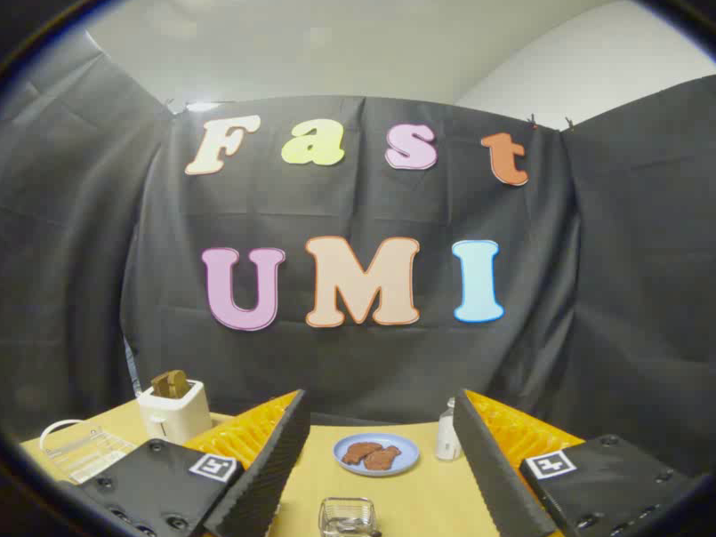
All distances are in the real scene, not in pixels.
Work out how far the spot at (540, 176) is from the spot at (179, 354).
roughly 149 centimetres
Work out how far the spot at (140, 303) is from the spot at (447, 189).
roughly 118 centimetres
Work out how far the spot at (354, 354) is from the spot at (297, 299).
roughly 26 centimetres
